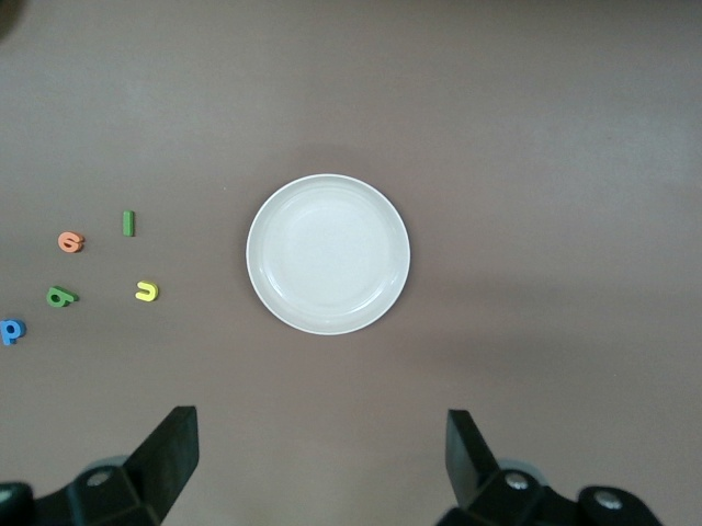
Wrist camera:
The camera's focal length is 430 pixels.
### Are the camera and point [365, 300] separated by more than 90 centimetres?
no

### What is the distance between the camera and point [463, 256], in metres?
0.542 metres, roughly.

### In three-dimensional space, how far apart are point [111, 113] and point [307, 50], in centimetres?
Estimated: 24.7 centimetres.

